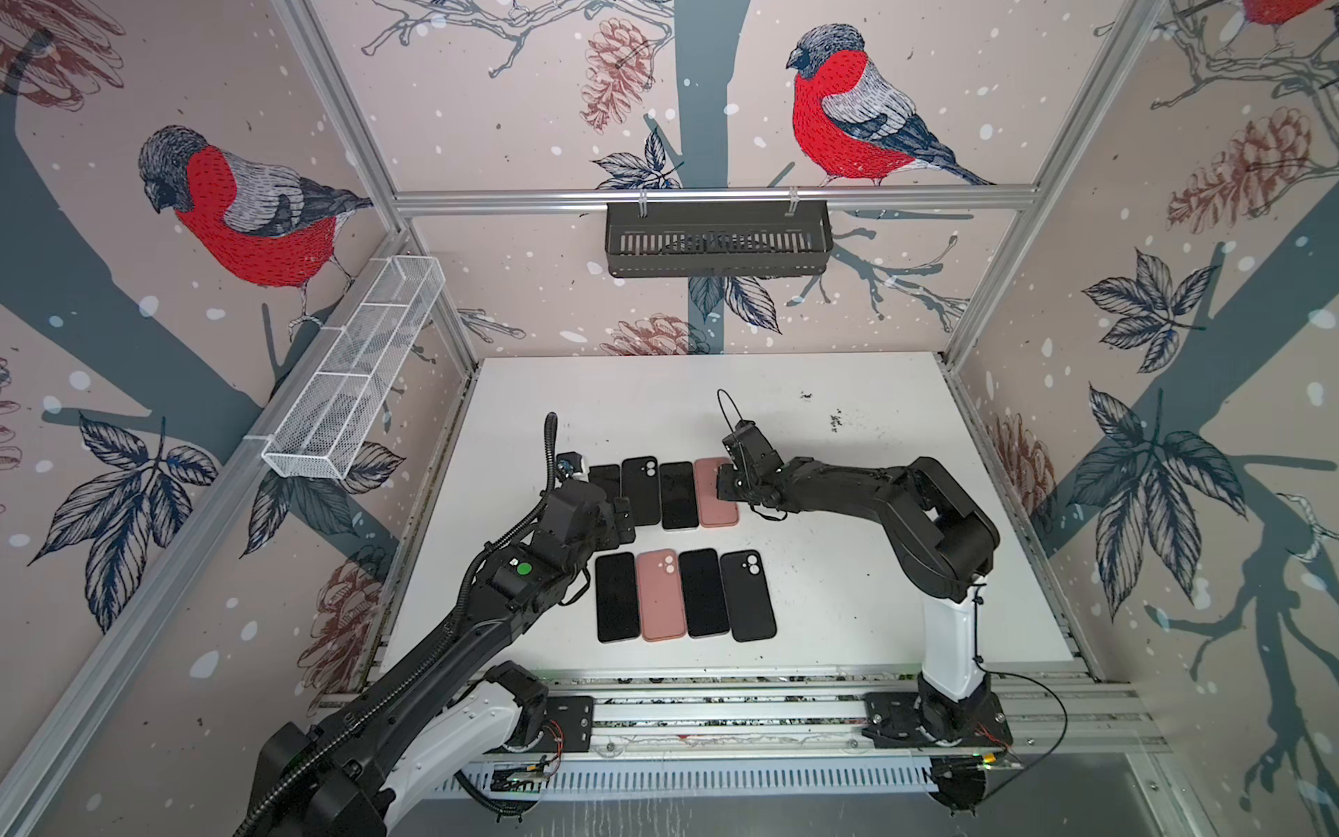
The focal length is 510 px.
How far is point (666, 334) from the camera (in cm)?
125.6
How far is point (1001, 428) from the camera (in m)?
1.101
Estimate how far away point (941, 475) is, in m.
0.565
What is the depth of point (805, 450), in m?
1.080
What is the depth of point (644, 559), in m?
0.914
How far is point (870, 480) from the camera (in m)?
0.599
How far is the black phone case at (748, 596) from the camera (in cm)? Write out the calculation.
Endpoints: (740, 551), (755, 641)
True span ≈ 14.9 cm
Span in pixels = sqrt((755 - 740)^2 + (641 - 551)^2) = 91 px
Distance = focal length * true span / span in pixels = 510 * 14.9 / 91 = 83.5 cm
